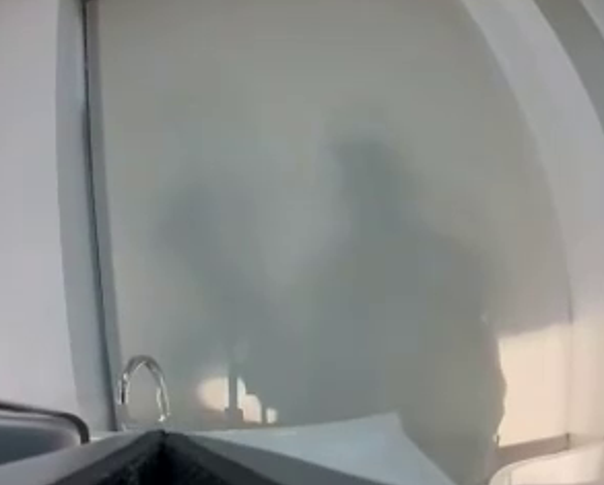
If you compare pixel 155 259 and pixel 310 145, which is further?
pixel 310 145

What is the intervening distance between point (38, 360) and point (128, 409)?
0.947ft

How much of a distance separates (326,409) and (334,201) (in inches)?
21.56

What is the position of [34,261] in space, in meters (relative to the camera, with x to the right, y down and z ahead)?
(-0.651, 0.029, 0.576)

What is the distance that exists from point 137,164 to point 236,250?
400mm

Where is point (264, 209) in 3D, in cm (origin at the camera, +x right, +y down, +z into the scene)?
(-9.6, -8.9, 84.5)

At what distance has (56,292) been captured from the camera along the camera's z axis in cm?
57.6

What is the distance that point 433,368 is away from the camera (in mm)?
838

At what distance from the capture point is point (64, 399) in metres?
0.531

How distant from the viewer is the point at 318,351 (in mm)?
800

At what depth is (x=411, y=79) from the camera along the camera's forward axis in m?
0.985

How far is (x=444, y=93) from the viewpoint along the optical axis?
992 mm

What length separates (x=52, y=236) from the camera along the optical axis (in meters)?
0.599

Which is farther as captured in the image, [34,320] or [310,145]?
[310,145]

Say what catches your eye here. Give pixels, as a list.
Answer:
- tap (141, 360)

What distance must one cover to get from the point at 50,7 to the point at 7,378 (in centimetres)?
126.5

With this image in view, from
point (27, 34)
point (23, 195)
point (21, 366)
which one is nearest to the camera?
point (21, 366)

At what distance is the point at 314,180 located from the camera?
87.9 centimetres
